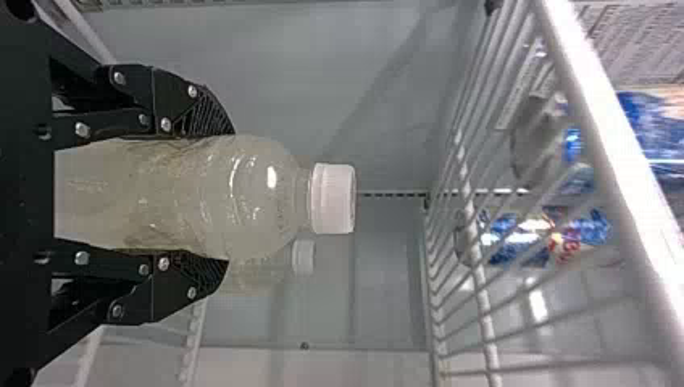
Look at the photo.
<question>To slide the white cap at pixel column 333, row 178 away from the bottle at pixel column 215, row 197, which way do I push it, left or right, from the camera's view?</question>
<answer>Right.</answer>
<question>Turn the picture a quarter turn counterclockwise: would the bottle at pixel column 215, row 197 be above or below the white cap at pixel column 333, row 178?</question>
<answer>Below.</answer>
